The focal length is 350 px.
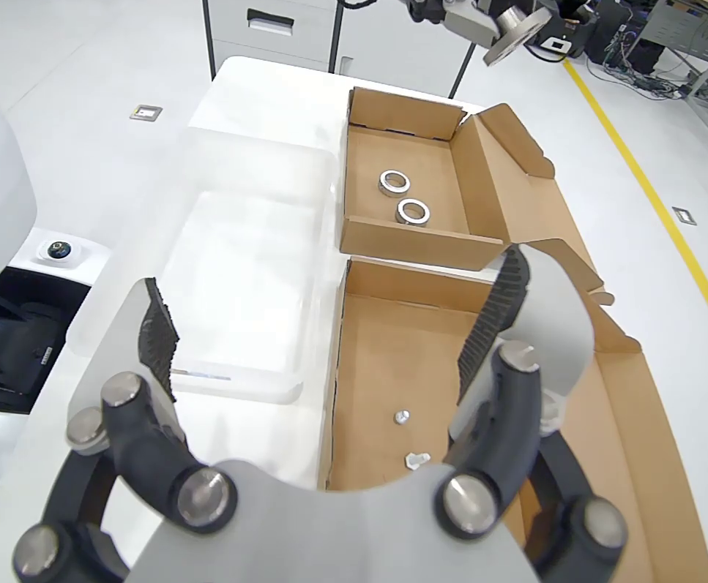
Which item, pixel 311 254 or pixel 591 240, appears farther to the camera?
pixel 591 240

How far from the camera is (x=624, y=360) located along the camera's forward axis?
1.692 ft

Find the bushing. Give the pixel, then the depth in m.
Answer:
(516,32), 0.249 m

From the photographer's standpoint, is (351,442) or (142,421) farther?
(351,442)

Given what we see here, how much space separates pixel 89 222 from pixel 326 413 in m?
1.39

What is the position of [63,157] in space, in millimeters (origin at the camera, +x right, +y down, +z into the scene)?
(-1258, -570, 1378)

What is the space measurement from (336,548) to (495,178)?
56.8 cm

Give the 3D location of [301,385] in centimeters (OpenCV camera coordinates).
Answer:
(-6.1, 9.9, 38.0)

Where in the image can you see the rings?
(396, 182)

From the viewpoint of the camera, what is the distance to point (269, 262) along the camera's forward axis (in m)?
0.45

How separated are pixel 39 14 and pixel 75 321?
2918 millimetres

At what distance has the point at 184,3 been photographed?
2.23m

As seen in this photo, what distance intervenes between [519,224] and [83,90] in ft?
7.10

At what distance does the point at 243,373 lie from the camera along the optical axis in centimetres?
37.4

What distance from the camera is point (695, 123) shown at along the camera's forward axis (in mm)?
2837

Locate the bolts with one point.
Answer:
(402, 417)

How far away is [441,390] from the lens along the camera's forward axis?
0.41 m

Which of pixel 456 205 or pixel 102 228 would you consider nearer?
pixel 456 205

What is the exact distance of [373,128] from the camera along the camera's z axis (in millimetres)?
637

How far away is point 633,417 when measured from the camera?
0.47 m
